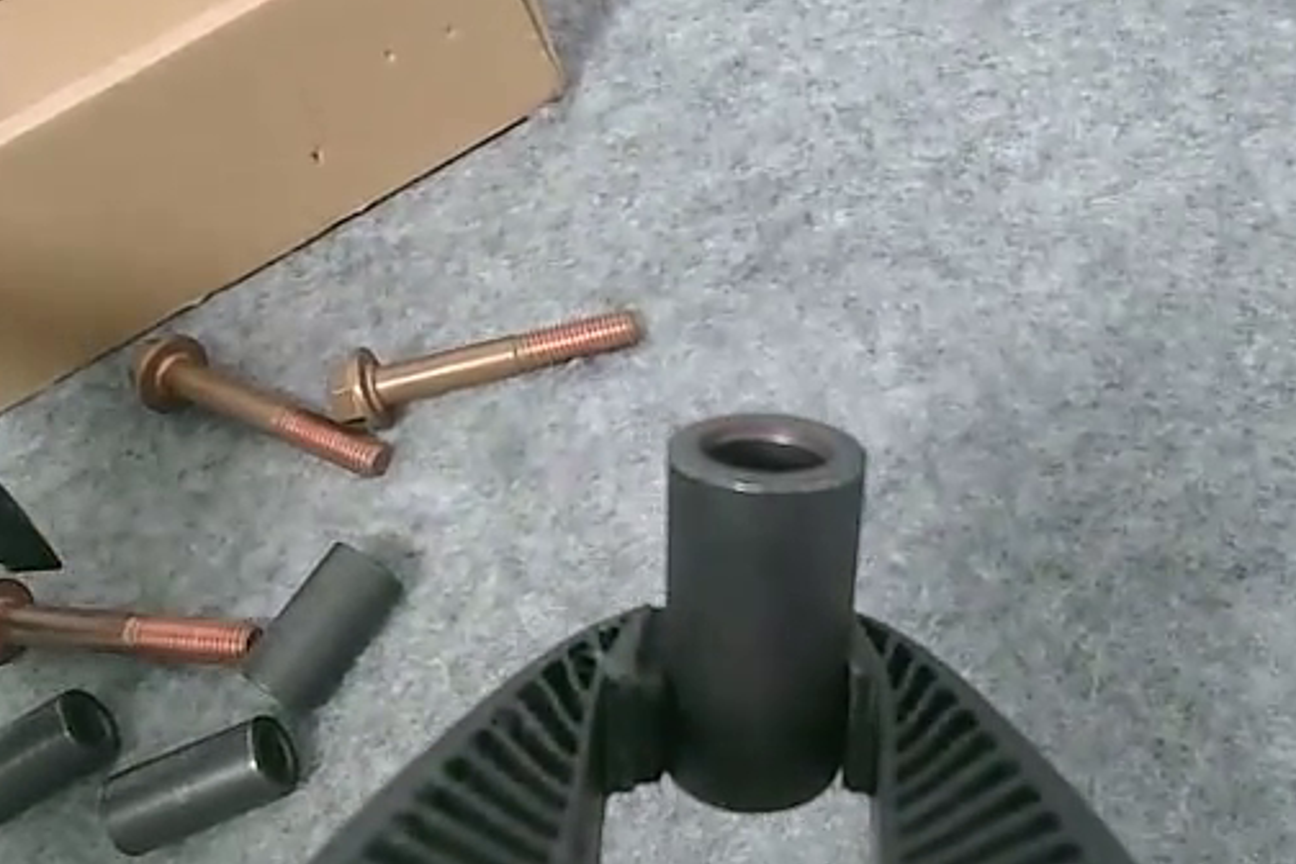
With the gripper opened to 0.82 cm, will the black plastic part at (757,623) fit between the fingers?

no

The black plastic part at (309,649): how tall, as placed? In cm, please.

1.6 cm

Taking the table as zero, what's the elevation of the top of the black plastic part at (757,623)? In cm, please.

13.6 cm

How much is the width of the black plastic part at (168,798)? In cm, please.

1.7 cm

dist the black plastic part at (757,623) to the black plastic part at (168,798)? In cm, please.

18.5 cm

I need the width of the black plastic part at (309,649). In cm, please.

1.8 cm

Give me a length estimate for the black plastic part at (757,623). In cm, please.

4.2 cm

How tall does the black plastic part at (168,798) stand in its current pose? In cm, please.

1.5 cm

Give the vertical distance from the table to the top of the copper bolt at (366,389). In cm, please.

1.6 cm

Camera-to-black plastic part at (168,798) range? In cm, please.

23.9 cm

